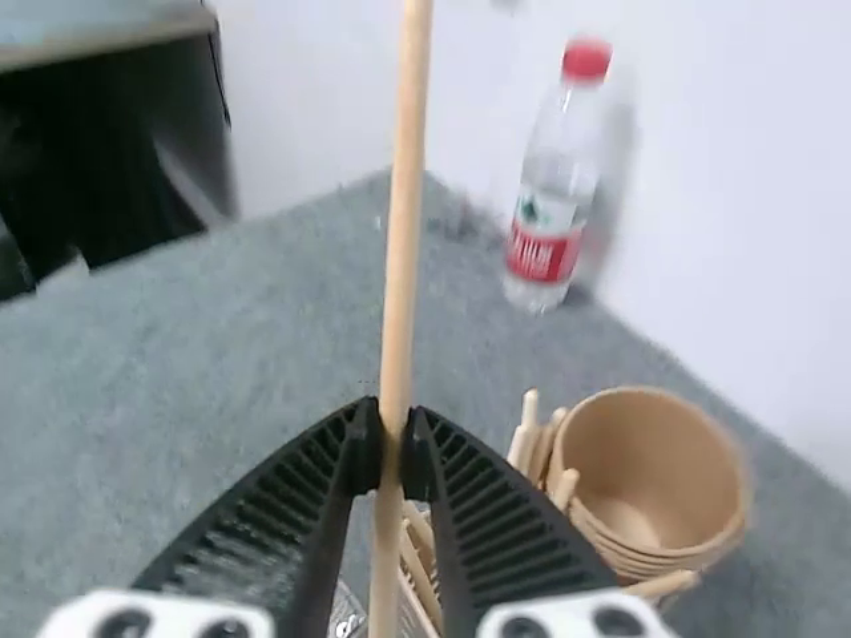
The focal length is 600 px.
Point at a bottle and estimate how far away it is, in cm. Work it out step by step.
Position in the image: (563, 162)
Endpoints: (533, 311), (588, 40)
Apparent span = sqrt((588 - 533)^2 + (311 - 40)^2) = 277 px
Physical span ≈ 23.4 cm
Distance = focal length * physical span / apparent span = 600 * 23.4 / 277 = 50.7 cm
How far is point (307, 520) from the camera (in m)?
0.094
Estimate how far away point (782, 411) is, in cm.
46.3
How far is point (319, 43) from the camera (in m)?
0.781
